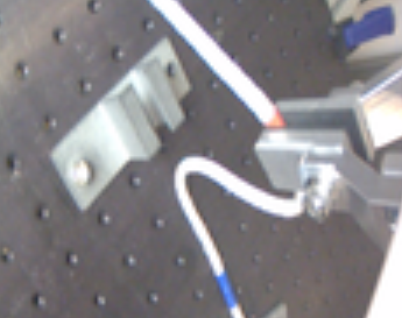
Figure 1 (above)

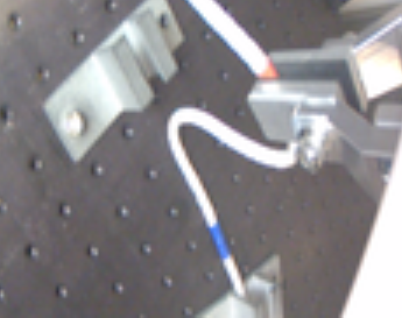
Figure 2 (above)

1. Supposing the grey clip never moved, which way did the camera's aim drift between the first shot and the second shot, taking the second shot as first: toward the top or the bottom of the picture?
the top
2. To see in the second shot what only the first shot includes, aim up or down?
up
